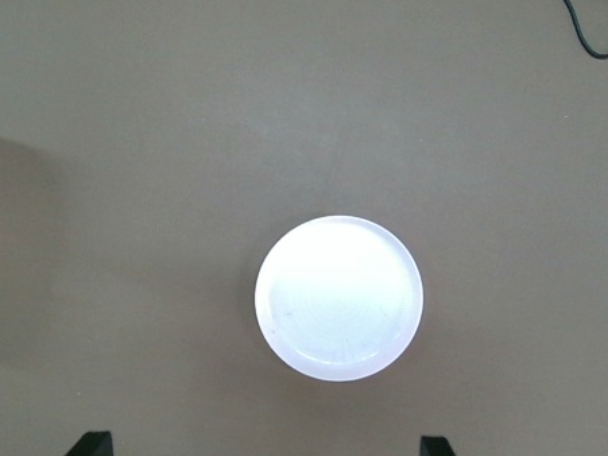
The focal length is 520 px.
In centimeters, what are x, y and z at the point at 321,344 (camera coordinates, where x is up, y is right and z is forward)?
(-13.2, 2.0, 58.4)

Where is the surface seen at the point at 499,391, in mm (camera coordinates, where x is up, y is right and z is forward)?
(-189, 225, 589)

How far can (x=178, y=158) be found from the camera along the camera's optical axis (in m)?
0.588

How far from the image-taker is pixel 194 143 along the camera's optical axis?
0.587m

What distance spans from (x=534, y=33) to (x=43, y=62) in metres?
0.538

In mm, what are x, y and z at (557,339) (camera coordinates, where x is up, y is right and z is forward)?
(-127, 289, 584)

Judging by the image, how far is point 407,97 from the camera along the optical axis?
0.578 m

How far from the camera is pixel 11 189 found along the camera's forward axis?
596 millimetres

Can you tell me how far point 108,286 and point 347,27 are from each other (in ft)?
1.292

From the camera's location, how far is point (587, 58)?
0.570 meters

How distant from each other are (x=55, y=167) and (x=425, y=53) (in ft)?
1.410

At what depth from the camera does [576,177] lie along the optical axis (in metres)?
0.576

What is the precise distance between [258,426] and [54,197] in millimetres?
353

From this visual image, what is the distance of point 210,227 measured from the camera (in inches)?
23.26

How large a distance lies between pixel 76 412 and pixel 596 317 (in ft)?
2.015

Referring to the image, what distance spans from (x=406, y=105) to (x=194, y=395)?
40.8 cm

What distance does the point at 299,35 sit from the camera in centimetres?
57.8

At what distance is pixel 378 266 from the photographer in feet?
1.886
